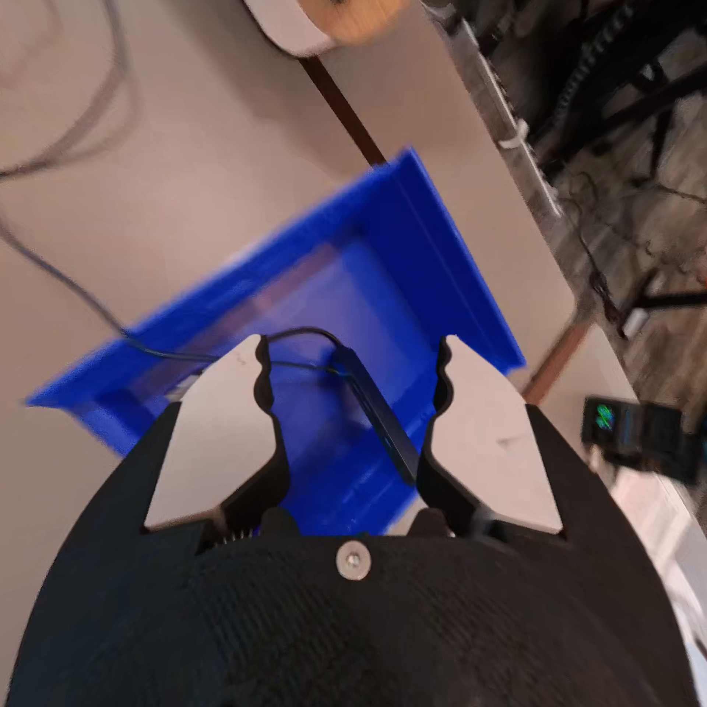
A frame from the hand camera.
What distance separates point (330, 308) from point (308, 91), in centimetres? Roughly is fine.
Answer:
Approximately 21 centimetres.
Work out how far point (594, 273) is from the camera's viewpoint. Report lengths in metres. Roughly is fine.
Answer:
1.62 metres, roughly.
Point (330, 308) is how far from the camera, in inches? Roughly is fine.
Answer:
I'd estimate 12 inches.
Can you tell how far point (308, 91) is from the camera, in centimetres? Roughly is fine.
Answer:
About 29 centimetres.
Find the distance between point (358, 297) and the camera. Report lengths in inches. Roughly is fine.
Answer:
Looks like 12 inches.
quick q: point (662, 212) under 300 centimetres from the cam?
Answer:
Yes
